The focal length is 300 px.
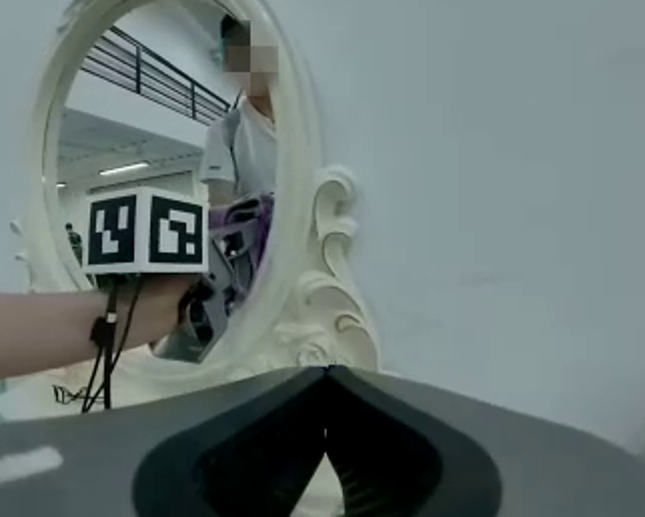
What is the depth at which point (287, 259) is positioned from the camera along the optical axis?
0.37 m

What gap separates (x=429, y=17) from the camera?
302 millimetres

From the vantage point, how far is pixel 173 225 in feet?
0.72

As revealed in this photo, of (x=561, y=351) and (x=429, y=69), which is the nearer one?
(x=429, y=69)

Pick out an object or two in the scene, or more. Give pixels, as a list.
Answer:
- mirror (163, 153)

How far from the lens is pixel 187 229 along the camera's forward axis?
23.3 cm

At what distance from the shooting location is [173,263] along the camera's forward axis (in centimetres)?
21.9

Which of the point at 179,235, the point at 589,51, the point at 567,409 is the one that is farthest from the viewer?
the point at 567,409

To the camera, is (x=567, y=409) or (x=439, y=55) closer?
(x=439, y=55)

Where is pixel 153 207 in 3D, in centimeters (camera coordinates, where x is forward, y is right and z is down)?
(20.5, -12.5, -3.5)

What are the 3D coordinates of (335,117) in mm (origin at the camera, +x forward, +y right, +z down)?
(338, 15, -169)

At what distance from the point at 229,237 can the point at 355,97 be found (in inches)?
8.69

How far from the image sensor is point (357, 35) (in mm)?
314

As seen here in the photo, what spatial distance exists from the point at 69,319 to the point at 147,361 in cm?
27.0

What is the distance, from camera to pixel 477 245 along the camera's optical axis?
0.36 meters

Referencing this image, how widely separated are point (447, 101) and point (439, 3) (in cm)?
14.0

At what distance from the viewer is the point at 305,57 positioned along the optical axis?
1.061 feet

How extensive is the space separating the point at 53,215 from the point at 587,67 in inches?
35.30
